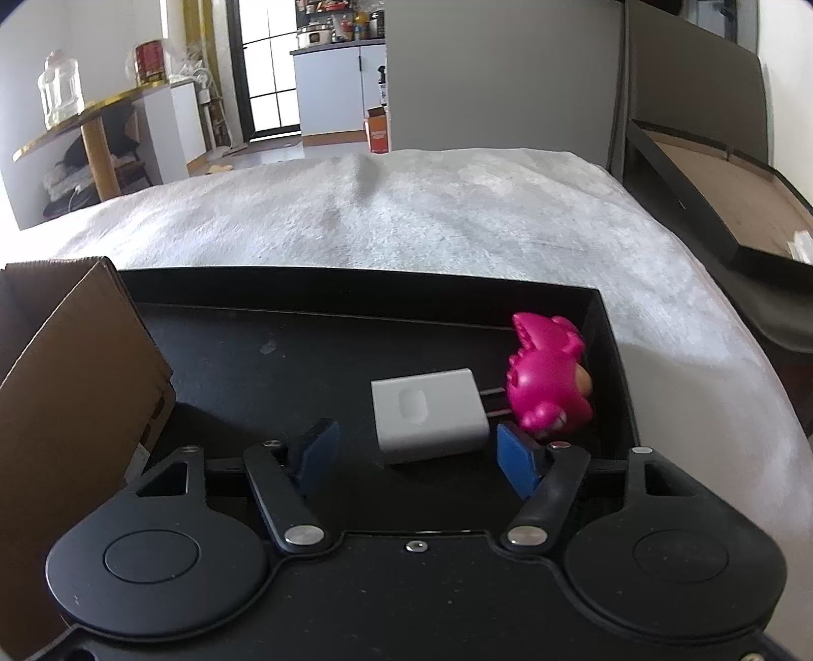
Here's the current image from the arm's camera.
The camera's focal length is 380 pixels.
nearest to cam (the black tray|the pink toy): The pink toy
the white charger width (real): 1.7 inches
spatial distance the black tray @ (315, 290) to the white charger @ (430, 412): 4.1 inches
